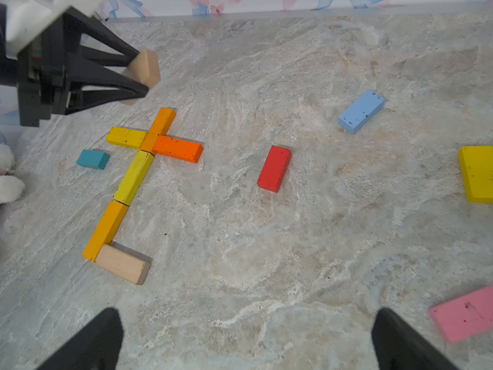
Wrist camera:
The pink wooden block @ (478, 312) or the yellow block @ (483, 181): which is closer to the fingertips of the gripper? pink wooden block
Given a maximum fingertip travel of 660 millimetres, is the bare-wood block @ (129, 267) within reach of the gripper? yes
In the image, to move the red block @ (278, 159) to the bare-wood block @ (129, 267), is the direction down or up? down
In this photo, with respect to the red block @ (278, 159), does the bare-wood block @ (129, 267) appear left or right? left
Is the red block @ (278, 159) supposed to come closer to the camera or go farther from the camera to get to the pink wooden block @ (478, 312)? closer
